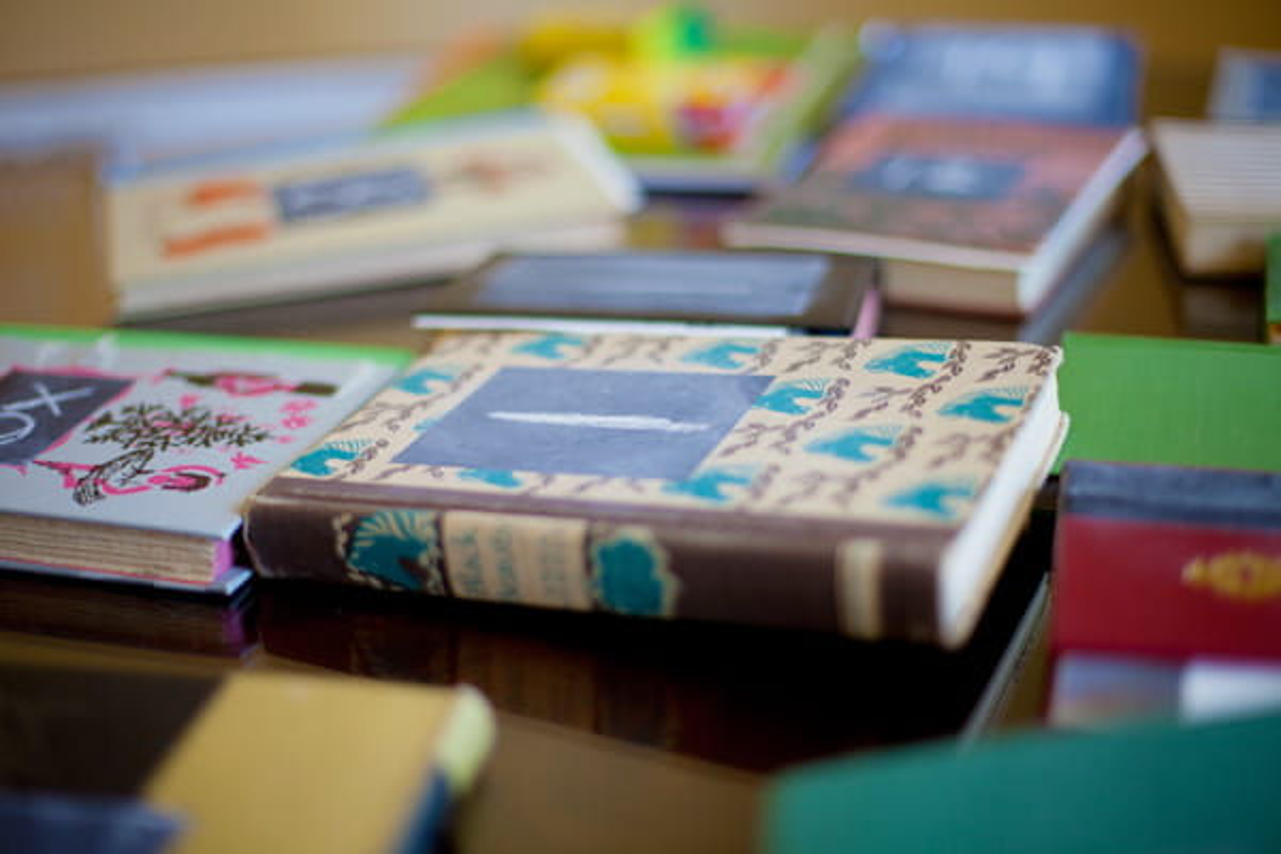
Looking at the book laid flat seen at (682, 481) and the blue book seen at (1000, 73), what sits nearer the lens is the book laid flat.
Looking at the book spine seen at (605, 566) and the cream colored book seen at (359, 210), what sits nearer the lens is the book spine.
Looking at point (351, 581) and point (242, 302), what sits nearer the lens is point (351, 581).
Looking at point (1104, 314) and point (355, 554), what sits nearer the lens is point (355, 554).
